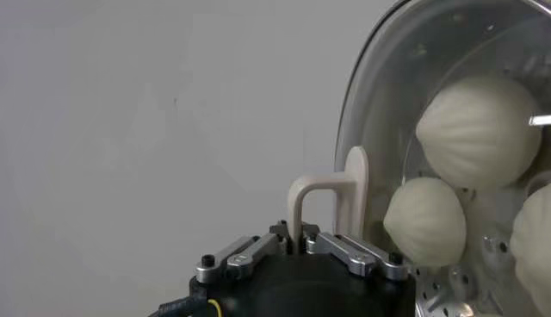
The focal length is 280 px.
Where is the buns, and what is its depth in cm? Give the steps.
Location: (478, 129)
Edges: (459, 81), (505, 186)
Size in the image = √((505 - 459)² + (186 - 81)²) = 115 px
True size ≈ 7.2 cm
Distance from the camera = focal length × true size / size in the image = 280 × 7.2 / 115 = 17.5 cm
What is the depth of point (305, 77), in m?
0.481
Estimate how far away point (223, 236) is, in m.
0.486
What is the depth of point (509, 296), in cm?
18.8
